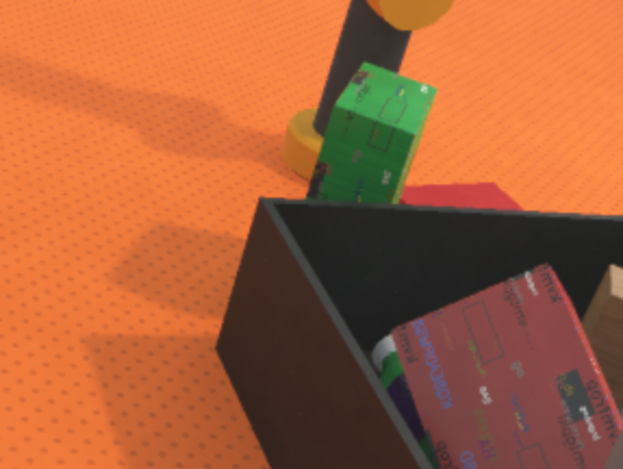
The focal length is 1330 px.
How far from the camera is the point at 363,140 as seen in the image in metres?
0.89

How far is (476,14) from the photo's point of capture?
5.406 feet

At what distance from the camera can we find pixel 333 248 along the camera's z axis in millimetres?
876

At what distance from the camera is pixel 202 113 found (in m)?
1.20

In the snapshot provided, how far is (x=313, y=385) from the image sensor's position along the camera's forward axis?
0.76 meters

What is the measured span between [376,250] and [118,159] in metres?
0.29

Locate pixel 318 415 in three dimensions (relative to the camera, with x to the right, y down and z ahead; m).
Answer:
(0.003, 0.101, 0.754)

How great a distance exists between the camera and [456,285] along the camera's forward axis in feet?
3.06

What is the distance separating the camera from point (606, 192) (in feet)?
4.24

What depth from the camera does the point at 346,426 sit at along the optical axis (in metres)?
0.72

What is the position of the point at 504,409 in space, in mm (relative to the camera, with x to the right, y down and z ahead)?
(103, 93, 723)

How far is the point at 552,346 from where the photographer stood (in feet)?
2.38

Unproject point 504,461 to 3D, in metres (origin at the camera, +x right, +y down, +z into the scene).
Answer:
(0.101, 0.119, 0.712)
